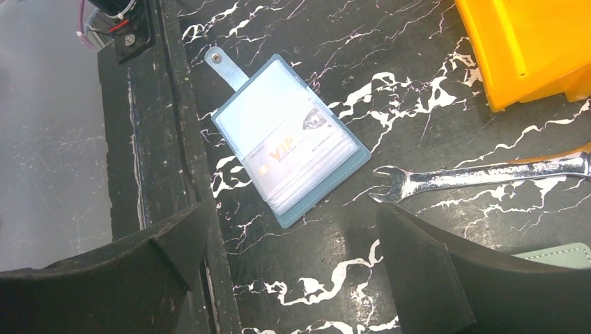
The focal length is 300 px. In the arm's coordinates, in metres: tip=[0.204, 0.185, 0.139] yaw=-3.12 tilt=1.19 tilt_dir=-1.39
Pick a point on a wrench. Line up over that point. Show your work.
Wrench: at (569, 163)
Going straight down, the gripper lands at: (341, 228)
Gap right in the image ≈ 0.167 m
Gap up in the image ≈ 0.035 m
Image right, in the arm's axes = (cos(yaw), sin(yaw)) = (cos(-3.12), sin(-3.12)) = (-1.000, -0.022)
Image up, in the arm's axes = (-sin(yaw), cos(yaw)) = (0.022, -1.000)
Move = gap right · image right + gap up · image up = 0.167 · (-1.000, -0.022) + 0.035 · (0.022, -1.000) = (-0.166, -0.039) m
New position = tip + move = (0.204, 0.185) + (-0.166, -0.039) = (0.038, 0.146) m
Length of the move = √((-0.166)² + (-0.039)²) = 0.171 m
Lined up before the move (within 0.02 m)? 0.171 ≥ 0.02, so no
